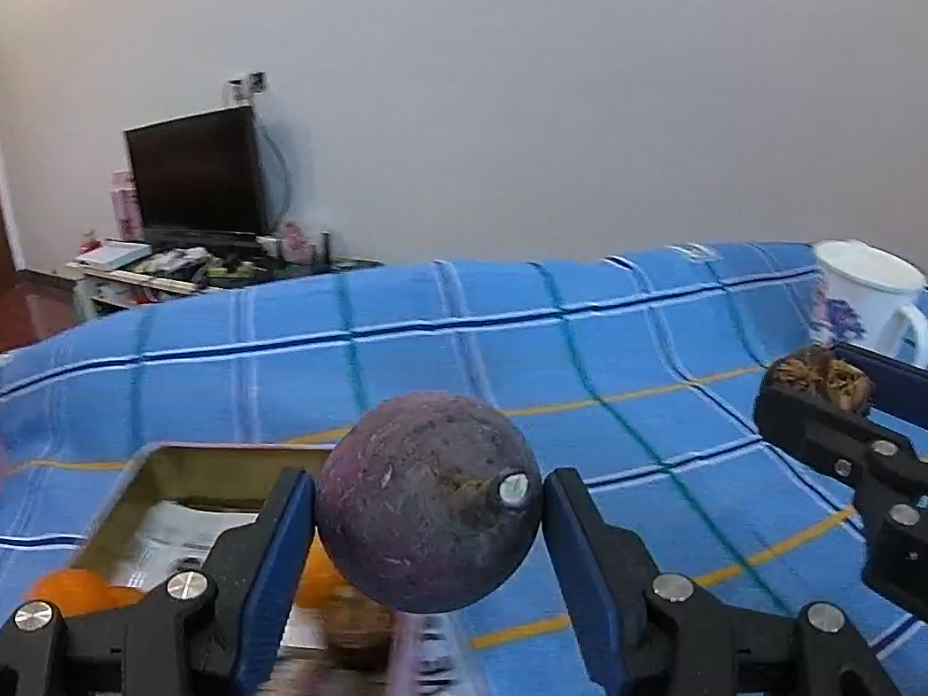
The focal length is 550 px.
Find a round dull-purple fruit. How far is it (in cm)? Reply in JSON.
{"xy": [431, 495], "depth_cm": 9.9}
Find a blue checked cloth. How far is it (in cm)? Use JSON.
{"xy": [628, 366], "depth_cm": 38.1}
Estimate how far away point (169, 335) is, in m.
0.371
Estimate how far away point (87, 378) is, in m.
0.345
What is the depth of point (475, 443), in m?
0.107
